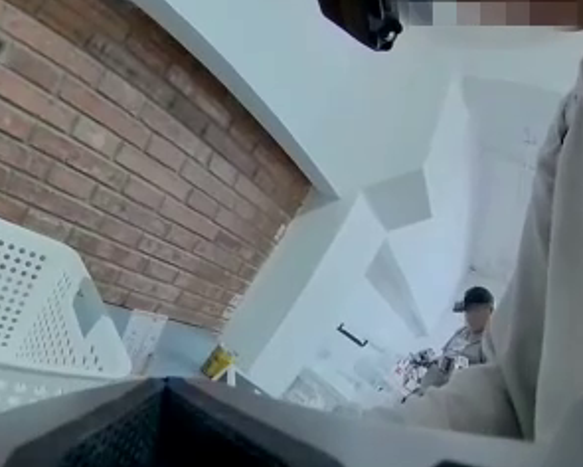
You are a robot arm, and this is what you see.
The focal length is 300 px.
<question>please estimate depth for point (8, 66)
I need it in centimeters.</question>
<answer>Roughly 33.0 centimeters.</answer>
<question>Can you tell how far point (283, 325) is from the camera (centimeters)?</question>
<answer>Roughly 104.3 centimeters.</answer>
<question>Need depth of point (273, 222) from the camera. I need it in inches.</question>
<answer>Roughly 43.2 inches.</answer>
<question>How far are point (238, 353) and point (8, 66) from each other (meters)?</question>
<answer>Roughly 1.094 meters.</answer>
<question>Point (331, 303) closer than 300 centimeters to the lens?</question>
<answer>Yes.</answer>
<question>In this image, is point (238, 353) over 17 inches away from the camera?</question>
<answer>Yes.</answer>
